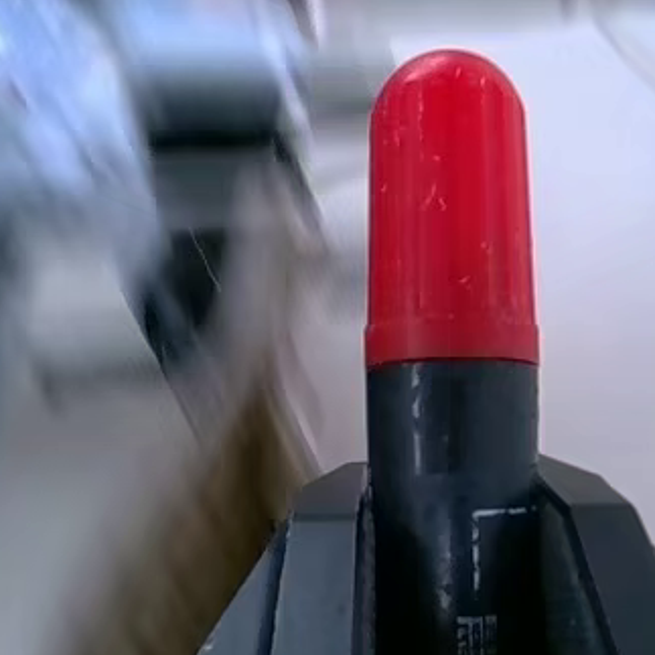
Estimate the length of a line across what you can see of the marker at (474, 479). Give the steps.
Actual size ~ 1.6 cm
Edge pixels: (372, 481), (534, 478)
Apparent size = sqrt((534 - 372)**2 + (481 - 478)**2) = 162 px
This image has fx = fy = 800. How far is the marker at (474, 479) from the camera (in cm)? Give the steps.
Depth = focal length * actual size / apparent size = 800 * 1.6 / 162 = 7.9 cm
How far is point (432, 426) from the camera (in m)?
0.08
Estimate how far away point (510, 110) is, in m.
0.09
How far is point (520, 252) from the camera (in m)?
0.08
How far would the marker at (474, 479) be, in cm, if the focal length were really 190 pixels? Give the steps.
Depth = focal length * actual size / apparent size = 190 * 1.6 / 162 = 1.9 cm
